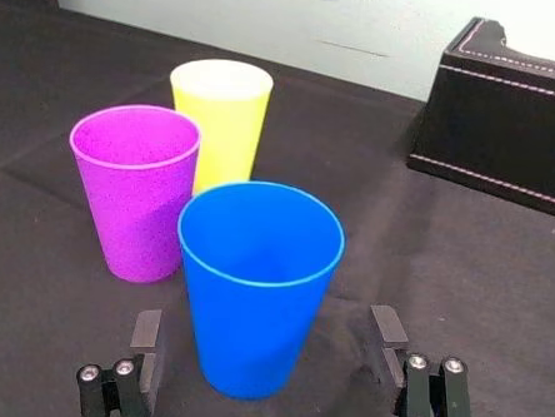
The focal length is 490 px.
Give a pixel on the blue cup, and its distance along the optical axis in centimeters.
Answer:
(261, 286), 16.1 centimeters

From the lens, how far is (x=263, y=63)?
565mm

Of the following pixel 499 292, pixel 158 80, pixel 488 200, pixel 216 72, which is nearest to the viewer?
pixel 499 292

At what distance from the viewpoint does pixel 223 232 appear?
221 mm

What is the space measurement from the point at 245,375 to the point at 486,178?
26.1 cm

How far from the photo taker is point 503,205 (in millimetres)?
377

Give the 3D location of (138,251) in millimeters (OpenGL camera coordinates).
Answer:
(-72, -22, -249)

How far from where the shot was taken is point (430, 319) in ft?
0.90

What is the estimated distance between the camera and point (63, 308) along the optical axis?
24.5 centimetres

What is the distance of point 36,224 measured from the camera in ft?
0.97

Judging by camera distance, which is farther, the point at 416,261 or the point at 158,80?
the point at 158,80

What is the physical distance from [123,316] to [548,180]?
0.30 m

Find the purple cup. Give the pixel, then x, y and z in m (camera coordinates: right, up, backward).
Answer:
(136,193), at (-0.065, 0.007, -0.224)

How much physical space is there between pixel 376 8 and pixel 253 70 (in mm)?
498

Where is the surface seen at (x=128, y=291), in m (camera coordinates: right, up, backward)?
(-0.081, -0.045, -0.260)

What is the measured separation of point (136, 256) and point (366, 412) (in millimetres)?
134

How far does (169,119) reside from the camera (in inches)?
10.39

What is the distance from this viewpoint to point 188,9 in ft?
2.92

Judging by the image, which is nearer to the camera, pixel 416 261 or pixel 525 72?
pixel 416 261
